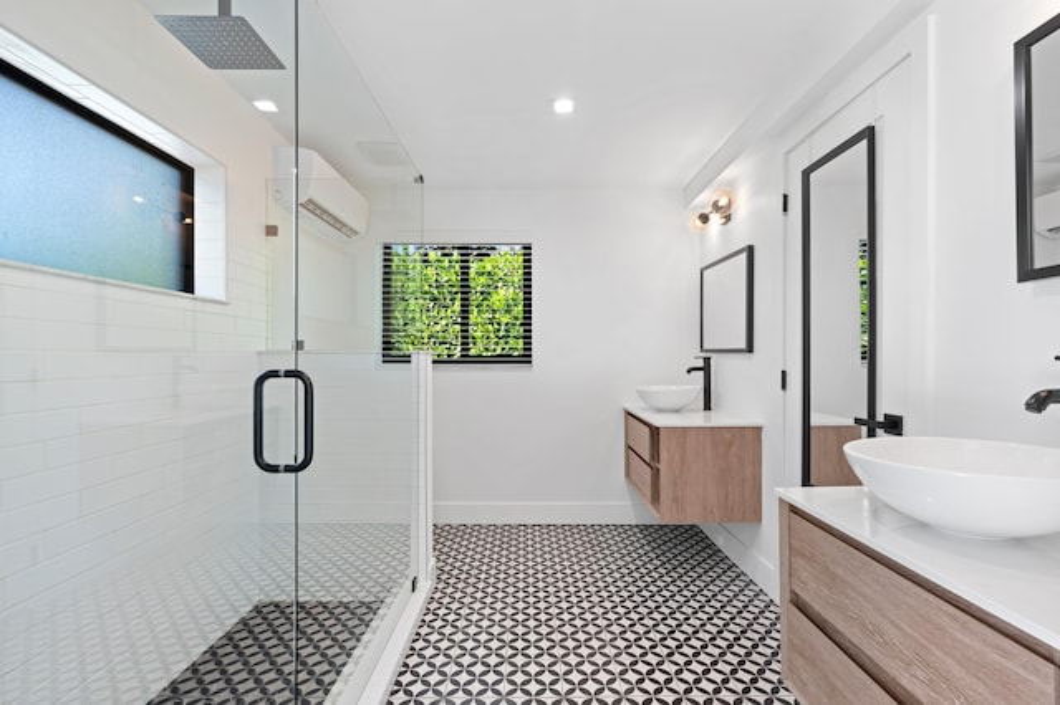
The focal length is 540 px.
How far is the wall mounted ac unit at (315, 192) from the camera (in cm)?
172.9
